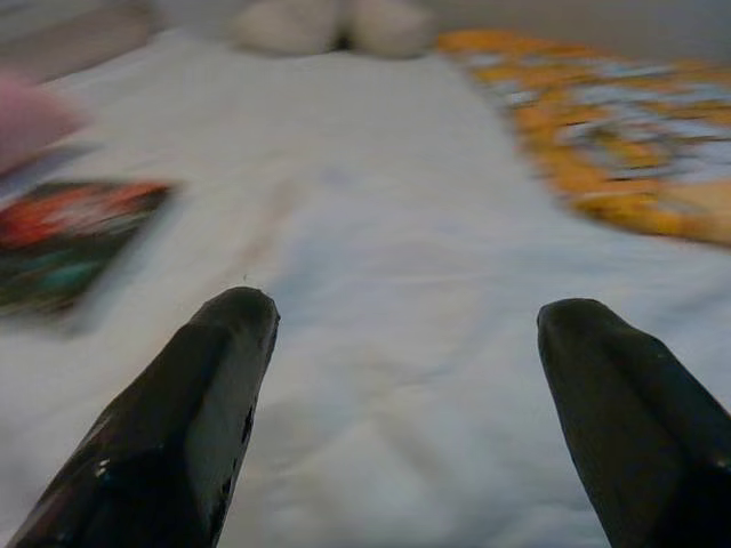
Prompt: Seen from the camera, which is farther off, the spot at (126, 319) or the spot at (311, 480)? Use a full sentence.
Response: Looking at the spot at (126, 319) and the spot at (311, 480), the one further back is the spot at (126, 319).

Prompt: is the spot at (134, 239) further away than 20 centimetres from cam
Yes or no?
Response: yes

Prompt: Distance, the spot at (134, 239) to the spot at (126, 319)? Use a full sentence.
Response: In the real scene, the spot at (134, 239) and the spot at (126, 319) are separated by 8.8 centimetres, point to point.

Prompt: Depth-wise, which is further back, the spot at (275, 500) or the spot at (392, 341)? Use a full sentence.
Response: Out of the spot at (275, 500) and the spot at (392, 341), the one further from the camera is the spot at (392, 341).

